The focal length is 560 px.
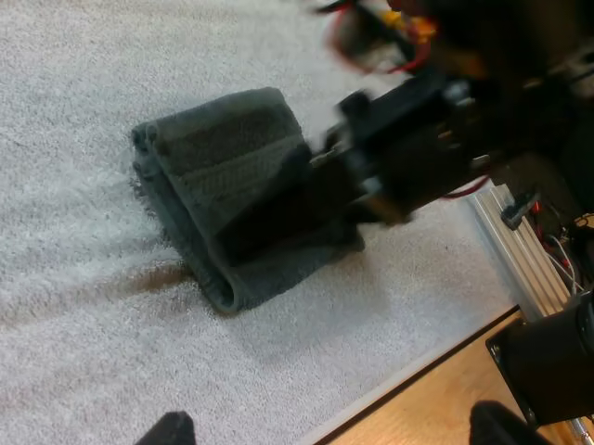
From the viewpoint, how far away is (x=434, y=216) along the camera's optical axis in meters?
0.564

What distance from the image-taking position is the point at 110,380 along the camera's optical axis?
0.308 meters

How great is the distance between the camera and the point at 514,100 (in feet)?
0.805

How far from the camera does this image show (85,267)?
0.327 metres

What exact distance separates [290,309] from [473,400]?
189mm

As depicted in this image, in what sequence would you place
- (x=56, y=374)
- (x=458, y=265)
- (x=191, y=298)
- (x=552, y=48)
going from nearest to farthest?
(x=552, y=48), (x=56, y=374), (x=191, y=298), (x=458, y=265)

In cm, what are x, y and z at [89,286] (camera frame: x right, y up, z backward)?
(-12.5, -3.0, -32.4)

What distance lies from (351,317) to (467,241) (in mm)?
201

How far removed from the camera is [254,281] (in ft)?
1.211

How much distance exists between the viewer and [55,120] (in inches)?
14.06

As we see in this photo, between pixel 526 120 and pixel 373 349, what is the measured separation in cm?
23.6

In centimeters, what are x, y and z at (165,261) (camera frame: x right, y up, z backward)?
(-9.2, -1.9, -36.0)

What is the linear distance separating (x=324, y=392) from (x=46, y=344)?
0.181 metres

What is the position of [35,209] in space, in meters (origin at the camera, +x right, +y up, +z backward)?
(-0.156, 0.013, -0.325)

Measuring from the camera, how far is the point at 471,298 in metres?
0.540

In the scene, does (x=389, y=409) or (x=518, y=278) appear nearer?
(x=389, y=409)

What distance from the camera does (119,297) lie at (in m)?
0.331

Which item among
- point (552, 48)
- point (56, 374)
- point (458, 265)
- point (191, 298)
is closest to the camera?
point (552, 48)

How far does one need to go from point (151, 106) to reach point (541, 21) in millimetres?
278

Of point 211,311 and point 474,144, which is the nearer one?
point 474,144

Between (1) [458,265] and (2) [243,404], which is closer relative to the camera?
(2) [243,404]

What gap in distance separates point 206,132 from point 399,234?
8.58 inches

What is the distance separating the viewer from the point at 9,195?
319 mm
